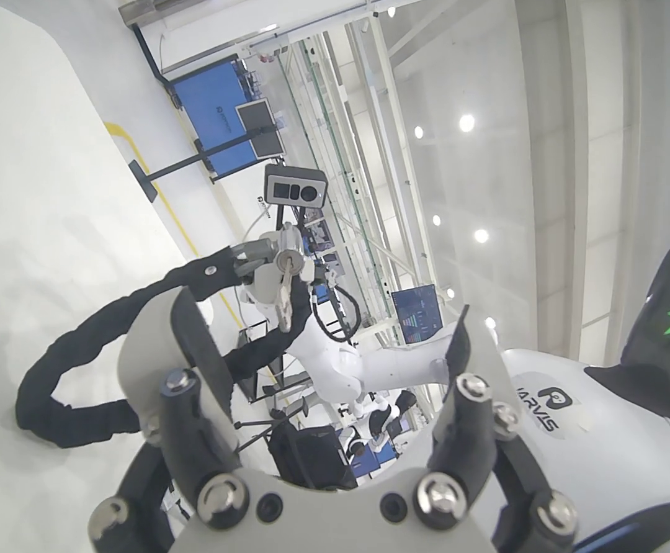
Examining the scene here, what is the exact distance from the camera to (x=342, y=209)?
6304 mm

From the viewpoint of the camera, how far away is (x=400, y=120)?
5077 millimetres

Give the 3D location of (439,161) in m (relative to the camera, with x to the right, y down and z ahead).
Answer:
(1.809, -1.983, 5.231)

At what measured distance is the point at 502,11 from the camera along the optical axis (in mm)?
3573

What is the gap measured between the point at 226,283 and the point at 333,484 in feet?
6.351

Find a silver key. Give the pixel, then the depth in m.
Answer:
[286,296], 0.209 m

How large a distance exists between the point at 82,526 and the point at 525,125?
16.673ft

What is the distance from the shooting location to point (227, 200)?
469.9 cm

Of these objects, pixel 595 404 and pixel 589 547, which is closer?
pixel 589 547

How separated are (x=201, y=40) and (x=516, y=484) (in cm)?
493.1

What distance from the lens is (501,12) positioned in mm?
3585

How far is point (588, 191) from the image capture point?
3662mm

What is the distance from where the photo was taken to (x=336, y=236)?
643.7cm

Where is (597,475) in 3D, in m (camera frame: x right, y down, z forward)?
(0.265, 0.197, 0.263)

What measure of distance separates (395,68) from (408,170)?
1.658 metres

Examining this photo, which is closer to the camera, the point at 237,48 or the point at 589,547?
the point at 589,547

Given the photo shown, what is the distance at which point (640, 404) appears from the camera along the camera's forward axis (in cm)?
32.0

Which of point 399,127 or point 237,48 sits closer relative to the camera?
point 237,48

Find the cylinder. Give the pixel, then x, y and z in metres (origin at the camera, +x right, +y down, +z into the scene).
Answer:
(286,253), at (-0.030, -0.014, 0.191)
